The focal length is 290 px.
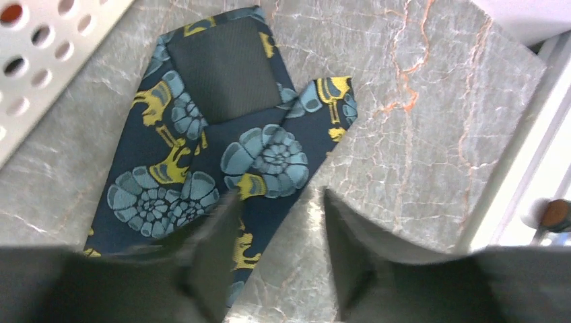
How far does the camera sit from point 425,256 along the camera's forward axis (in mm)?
66

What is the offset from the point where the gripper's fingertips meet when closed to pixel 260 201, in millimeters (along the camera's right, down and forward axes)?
(-11, 4, 8)

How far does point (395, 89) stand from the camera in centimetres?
18.0

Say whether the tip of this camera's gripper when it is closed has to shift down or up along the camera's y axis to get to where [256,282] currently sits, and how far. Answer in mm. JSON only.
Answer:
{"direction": "down", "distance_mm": 51}

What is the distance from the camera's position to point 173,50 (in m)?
0.150

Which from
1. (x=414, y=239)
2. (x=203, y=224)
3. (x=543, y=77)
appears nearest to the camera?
(x=203, y=224)

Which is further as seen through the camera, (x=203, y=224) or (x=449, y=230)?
(x=449, y=230)

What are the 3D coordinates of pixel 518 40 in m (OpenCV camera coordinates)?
(0.161, -0.084, 0.198)

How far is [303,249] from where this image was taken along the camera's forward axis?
16.7cm

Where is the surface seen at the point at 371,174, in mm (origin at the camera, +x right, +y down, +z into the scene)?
(53, 7, 176)

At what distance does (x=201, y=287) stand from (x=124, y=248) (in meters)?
0.087

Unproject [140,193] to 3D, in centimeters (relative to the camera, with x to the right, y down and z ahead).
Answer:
(-7.3, 1.6, 14.6)

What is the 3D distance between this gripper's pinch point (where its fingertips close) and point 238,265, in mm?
44

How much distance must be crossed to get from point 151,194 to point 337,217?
9.6 centimetres

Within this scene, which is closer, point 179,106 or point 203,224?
point 203,224

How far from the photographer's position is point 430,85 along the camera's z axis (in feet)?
0.605

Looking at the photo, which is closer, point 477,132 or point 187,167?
point 187,167

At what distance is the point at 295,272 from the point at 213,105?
0.104 meters

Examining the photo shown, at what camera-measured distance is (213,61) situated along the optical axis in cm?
15.3

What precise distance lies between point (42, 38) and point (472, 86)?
0.755 feet

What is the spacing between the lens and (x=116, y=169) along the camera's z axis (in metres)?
0.145

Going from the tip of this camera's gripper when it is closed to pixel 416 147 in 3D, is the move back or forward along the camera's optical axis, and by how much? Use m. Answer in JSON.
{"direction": "forward", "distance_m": 0.032}

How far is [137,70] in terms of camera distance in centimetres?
15.1

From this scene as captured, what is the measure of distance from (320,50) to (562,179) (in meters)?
0.195

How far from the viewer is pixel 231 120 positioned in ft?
0.506

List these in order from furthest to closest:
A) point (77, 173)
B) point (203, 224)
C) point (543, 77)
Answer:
point (543, 77)
point (77, 173)
point (203, 224)

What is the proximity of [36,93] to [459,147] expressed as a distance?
230 millimetres
